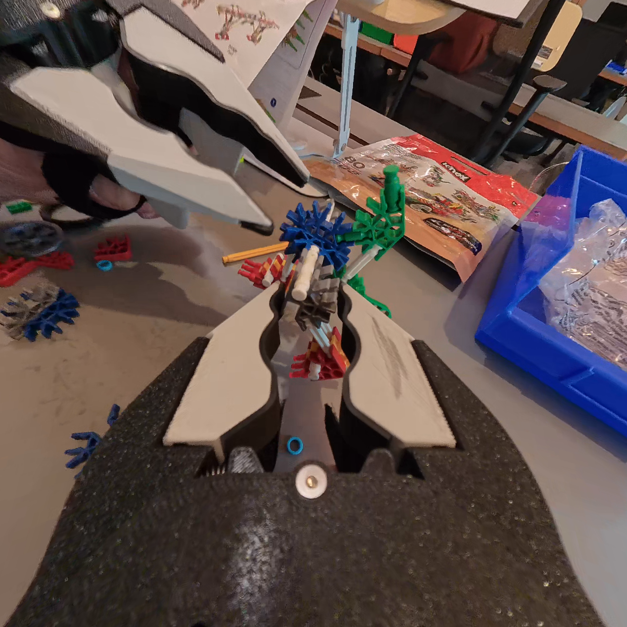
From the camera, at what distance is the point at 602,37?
58.77 inches

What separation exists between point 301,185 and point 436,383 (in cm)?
11.2

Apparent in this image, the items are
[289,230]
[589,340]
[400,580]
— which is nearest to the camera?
[400,580]

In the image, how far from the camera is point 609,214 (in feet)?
0.833

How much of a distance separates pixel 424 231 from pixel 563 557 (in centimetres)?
28.2

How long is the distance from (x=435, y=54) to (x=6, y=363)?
1737mm

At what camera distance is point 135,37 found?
4.49 inches

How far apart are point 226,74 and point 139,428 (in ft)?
0.500

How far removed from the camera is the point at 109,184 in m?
0.131

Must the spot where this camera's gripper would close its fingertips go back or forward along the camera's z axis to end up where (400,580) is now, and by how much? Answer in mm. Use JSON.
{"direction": "back", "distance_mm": 113}

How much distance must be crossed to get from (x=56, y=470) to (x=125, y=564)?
0.454 ft

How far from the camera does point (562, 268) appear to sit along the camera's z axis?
219 mm

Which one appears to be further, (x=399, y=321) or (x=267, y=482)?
(x=399, y=321)

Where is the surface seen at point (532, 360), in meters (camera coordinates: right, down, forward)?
(0.163, 0.035, 0.196)

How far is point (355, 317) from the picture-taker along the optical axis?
0.106 metres

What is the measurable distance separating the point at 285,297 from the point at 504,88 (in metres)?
1.390

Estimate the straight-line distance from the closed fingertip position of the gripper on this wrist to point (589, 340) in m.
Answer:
0.231

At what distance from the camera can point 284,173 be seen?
13.4 cm

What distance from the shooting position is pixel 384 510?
4.7cm

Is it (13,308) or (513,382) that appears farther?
(513,382)

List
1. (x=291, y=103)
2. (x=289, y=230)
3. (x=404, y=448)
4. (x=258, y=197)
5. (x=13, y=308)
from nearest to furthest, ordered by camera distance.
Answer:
(x=404, y=448) < (x=289, y=230) < (x=13, y=308) < (x=291, y=103) < (x=258, y=197)

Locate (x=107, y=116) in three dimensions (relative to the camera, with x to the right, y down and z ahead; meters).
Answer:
(-0.079, -0.076, 0.101)

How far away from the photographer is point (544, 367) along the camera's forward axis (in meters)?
0.193

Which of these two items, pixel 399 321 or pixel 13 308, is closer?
pixel 13 308

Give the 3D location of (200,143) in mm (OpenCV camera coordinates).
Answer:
(-64, -97, 150)

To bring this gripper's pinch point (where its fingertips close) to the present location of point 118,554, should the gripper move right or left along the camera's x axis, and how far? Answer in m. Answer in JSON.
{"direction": "left", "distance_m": 0.032}

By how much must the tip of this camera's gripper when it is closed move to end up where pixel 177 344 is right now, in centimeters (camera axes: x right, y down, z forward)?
(-9.4, 3.6, 2.8)
